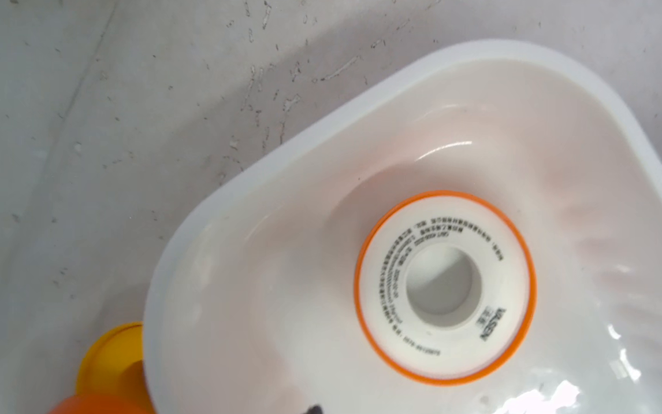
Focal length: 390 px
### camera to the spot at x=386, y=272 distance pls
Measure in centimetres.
15.2 cm.

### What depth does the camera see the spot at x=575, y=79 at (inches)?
4.1 in.

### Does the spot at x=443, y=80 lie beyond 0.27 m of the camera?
No.

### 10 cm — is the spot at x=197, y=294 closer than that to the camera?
No.

